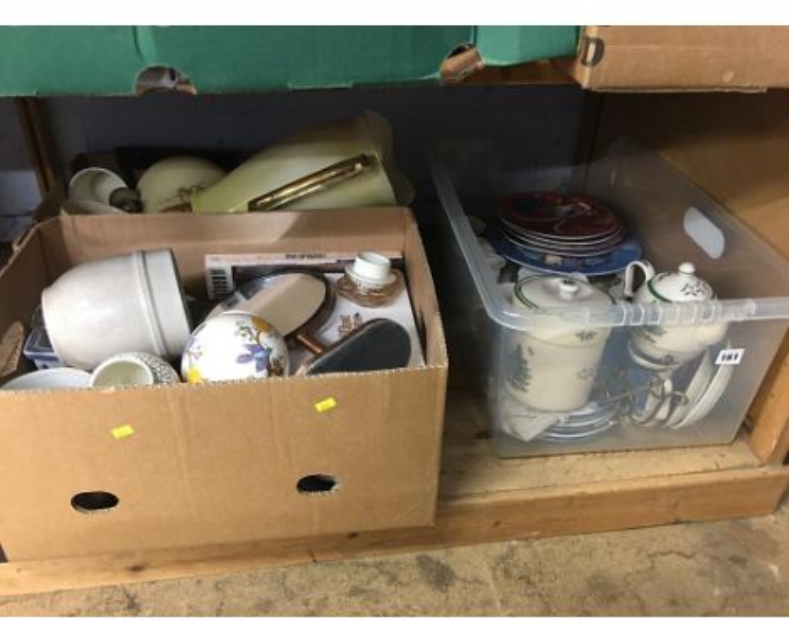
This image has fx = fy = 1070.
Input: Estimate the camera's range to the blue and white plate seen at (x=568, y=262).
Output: 185 cm
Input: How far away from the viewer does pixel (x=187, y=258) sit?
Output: 175 cm
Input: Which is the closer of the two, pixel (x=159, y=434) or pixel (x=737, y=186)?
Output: Pixel (x=159, y=434)
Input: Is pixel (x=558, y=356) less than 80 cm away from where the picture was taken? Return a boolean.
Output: False
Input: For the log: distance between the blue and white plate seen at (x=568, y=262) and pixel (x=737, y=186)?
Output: 30 cm
